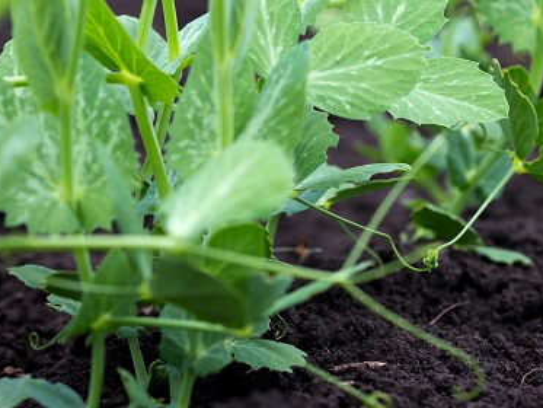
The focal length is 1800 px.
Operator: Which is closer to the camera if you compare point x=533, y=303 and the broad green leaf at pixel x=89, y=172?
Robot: The broad green leaf at pixel x=89, y=172
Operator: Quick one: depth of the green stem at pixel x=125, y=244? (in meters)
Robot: About 0.42m
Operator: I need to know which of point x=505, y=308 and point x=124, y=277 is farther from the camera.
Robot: Point x=505, y=308
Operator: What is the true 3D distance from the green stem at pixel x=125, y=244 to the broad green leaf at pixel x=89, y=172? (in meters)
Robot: About 0.05m
